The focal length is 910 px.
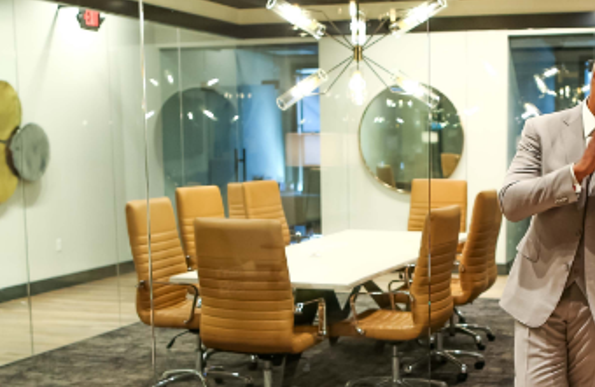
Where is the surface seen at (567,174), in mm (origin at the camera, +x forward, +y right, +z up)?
(2607, 791, 58)

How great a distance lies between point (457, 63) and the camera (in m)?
3.07

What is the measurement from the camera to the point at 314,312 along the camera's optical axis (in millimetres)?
3849

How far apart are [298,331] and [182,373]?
506 mm

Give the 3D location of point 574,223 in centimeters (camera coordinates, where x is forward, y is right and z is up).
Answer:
(272, 85, -9)

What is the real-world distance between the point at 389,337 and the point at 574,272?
1.10 metres

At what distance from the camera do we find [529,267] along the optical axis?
2784 millimetres

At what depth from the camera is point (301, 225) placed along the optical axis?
344 cm

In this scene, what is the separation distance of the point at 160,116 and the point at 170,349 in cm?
93

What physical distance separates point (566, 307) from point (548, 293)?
8cm

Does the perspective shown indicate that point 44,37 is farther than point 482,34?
Yes

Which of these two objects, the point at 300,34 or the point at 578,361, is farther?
the point at 300,34

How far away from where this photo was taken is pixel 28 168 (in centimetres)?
401

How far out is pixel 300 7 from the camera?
132 inches

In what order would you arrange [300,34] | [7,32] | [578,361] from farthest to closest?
[7,32]
[300,34]
[578,361]

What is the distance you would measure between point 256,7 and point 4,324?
5.96 feet

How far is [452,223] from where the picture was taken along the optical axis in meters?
3.17

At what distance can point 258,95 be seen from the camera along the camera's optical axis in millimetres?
3431

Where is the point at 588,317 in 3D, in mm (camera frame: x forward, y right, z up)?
(2722, 902, -383)

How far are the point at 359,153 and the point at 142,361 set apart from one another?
1.28 meters

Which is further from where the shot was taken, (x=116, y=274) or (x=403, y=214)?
(x=116, y=274)

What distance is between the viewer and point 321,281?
3.51m

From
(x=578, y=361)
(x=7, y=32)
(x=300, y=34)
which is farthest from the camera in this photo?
(x=7, y=32)
